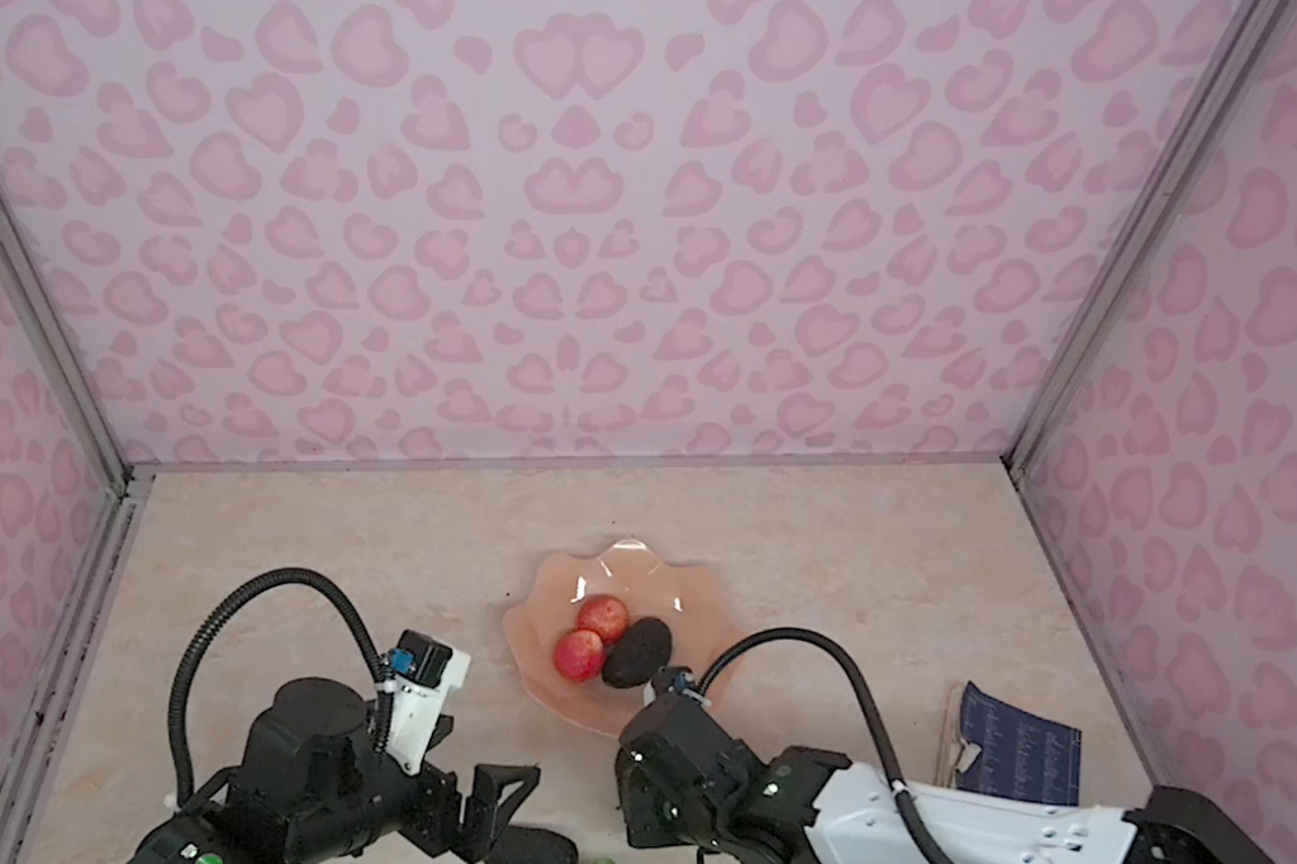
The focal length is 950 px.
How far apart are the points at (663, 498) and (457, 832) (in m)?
0.635
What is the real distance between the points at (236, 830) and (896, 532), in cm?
89.6
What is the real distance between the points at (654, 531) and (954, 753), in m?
0.415
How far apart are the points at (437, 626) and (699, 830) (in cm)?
45.5
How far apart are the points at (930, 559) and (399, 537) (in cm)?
64.1
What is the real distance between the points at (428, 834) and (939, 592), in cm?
72.6
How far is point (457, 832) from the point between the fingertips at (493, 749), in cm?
9.4
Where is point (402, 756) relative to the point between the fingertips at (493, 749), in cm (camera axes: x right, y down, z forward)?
-6.1, -1.3, -8.5
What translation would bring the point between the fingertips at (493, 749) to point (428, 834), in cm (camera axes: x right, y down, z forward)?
-4.2, 3.9, -9.1
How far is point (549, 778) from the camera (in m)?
0.954
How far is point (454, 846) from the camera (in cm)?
66.7
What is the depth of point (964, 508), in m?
1.195
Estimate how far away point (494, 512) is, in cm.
118.8
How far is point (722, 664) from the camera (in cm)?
78.7
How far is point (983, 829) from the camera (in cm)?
52.2
